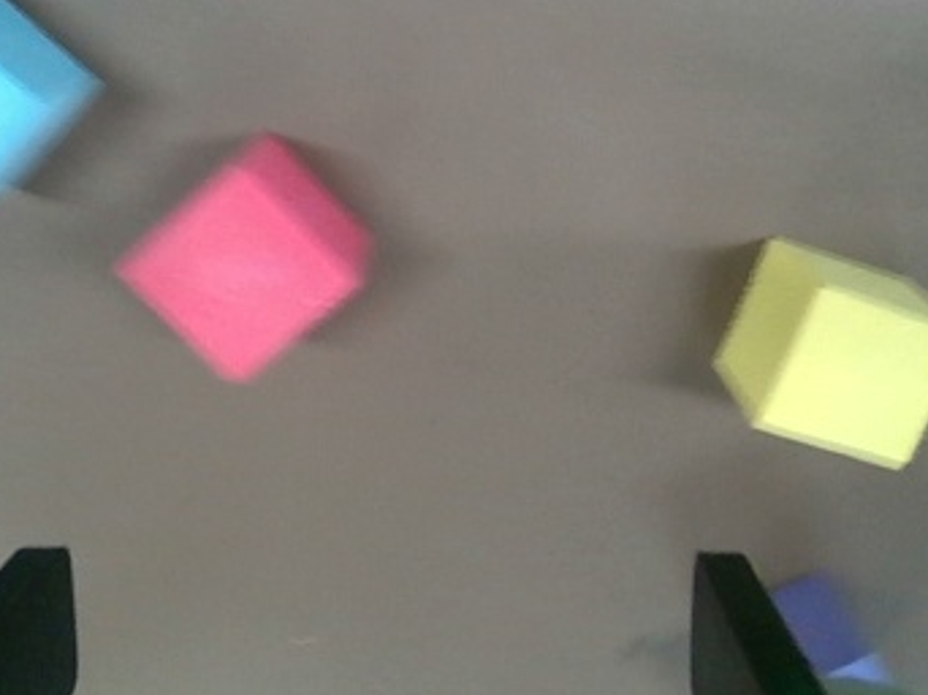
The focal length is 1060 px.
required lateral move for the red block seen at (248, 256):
left
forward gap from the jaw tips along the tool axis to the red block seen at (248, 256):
219 mm
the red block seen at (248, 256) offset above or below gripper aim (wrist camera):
up: 27 mm
